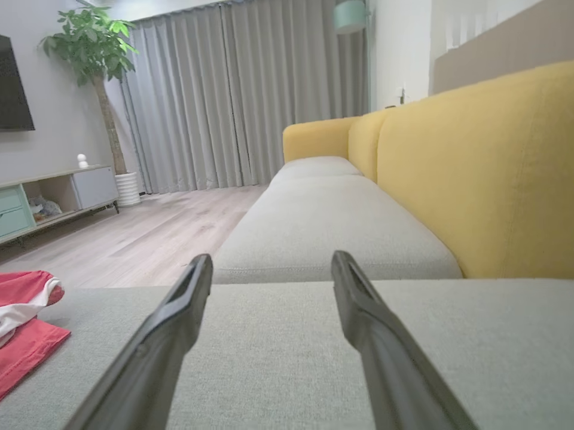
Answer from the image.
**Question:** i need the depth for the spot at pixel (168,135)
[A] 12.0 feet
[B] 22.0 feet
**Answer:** A

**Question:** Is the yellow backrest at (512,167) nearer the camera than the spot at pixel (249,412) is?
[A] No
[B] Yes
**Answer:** A

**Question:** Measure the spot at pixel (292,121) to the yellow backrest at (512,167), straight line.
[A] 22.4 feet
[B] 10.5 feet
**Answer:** B

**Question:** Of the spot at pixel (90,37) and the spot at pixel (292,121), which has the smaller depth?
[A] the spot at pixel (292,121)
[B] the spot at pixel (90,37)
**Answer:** B

